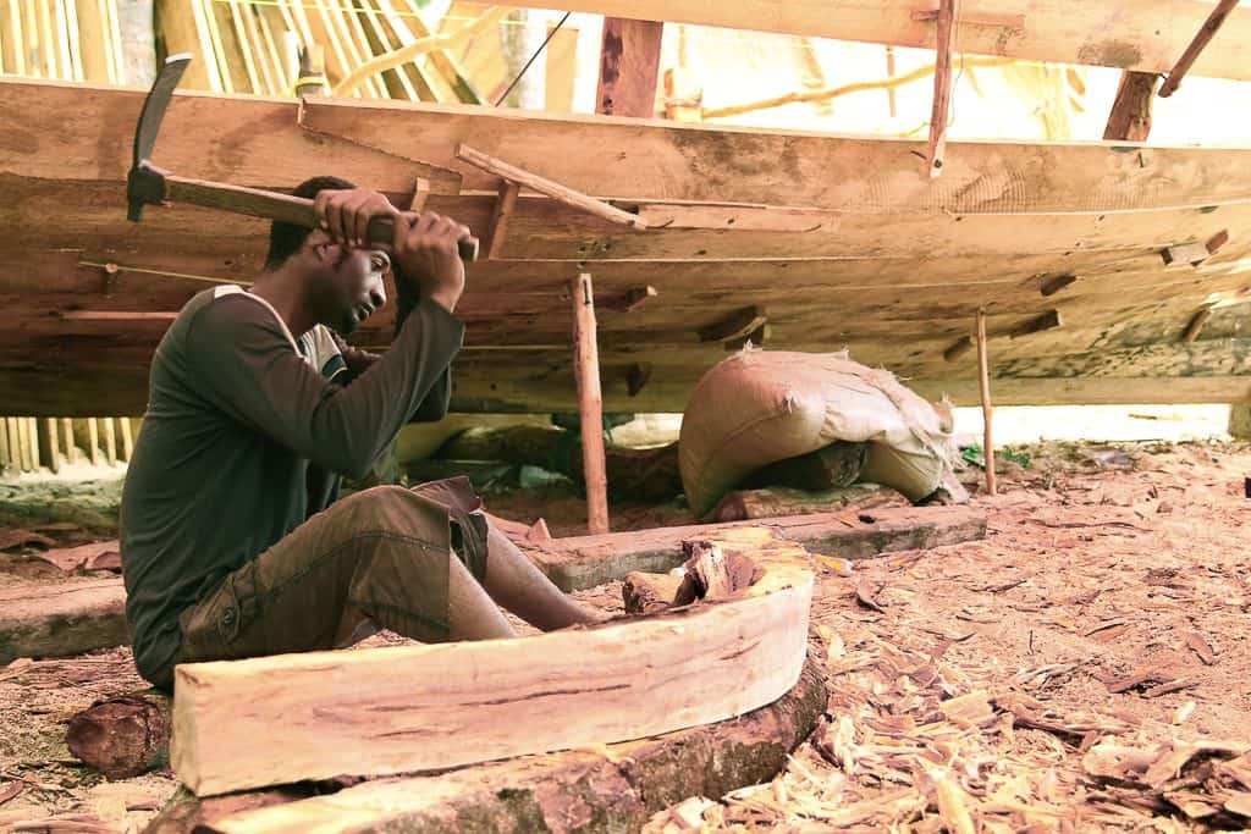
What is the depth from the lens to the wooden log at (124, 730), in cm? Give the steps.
Edges: (65, 735), (170, 735)
Physical size across the line of sight ≈ 20.9 cm
Apparent size = 170 - 65 = 105 px
Focal length ≈ 1120 px
Distance = focal length · physical size / apparent size = 1120 · 20.9 / 105 = 222.9 cm
